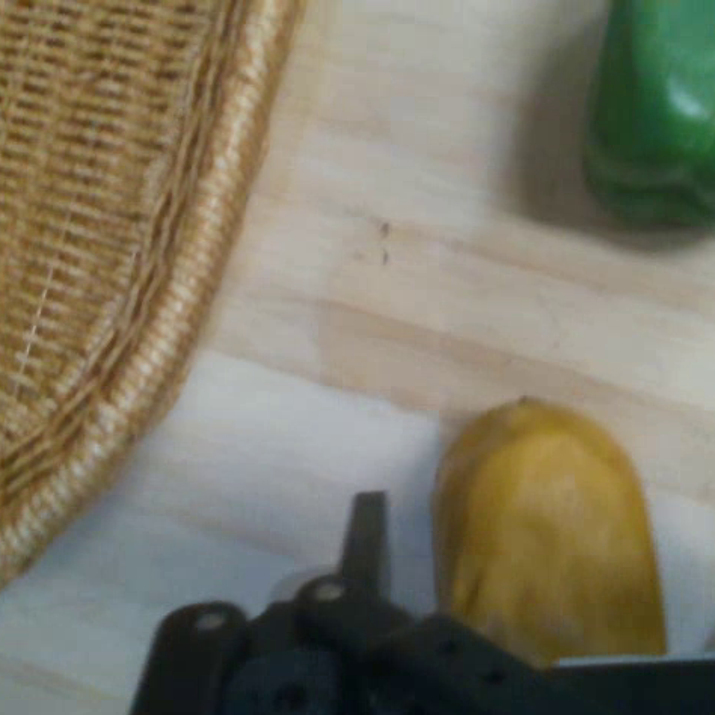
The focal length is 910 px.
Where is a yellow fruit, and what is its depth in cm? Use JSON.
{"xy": [543, 542], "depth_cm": 19.9}
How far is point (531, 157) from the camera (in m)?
0.263
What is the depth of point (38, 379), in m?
0.259
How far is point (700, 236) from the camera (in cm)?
25.7
